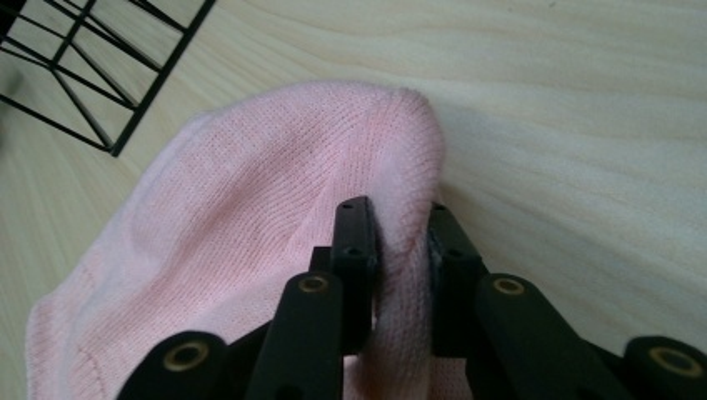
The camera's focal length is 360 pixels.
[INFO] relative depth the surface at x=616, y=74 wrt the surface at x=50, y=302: -8.0 centimeters.
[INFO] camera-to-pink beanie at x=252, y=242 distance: 13.3 centimeters.
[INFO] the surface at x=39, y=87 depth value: 34.9 centimeters.
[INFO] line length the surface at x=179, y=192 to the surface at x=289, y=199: 4.2 centimeters.
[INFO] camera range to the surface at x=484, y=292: 6.5 centimeters.
